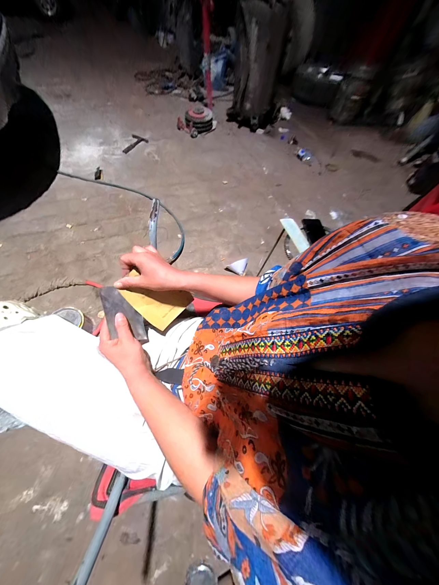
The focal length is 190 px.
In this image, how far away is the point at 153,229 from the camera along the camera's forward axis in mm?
477

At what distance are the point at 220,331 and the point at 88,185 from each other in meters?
1.487

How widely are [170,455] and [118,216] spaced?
1.268 m

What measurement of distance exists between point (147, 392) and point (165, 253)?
94.5 centimetres

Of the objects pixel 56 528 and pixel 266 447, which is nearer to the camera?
pixel 266 447

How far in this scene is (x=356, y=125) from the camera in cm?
173.5

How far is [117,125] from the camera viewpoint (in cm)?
161.3

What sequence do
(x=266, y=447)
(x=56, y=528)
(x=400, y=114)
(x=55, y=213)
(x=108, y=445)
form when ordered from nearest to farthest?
(x=266, y=447) < (x=108, y=445) < (x=56, y=528) < (x=55, y=213) < (x=400, y=114)

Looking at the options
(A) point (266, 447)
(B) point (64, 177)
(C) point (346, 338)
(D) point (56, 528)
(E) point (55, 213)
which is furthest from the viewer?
(B) point (64, 177)

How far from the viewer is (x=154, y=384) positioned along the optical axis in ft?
1.164

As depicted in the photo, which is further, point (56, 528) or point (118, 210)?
point (118, 210)

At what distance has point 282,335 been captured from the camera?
0.832 ft

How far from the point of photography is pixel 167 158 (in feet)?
5.037

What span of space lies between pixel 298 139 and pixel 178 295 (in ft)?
7.167

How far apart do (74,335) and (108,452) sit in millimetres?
208

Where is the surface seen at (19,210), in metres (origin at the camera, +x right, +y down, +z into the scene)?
(-1.287, -0.530, 1.257)

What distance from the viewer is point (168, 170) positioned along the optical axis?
1.539 m

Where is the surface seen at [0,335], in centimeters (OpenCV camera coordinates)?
(-34.1, 6.7, 30.4)

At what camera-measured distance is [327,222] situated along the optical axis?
4.222ft

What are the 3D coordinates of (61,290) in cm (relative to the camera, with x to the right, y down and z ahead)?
(-77.6, -1.1, 96.0)

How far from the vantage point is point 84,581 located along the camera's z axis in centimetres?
26.0

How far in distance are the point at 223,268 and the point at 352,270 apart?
2.956 ft

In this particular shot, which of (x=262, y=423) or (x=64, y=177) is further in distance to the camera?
(x=64, y=177)
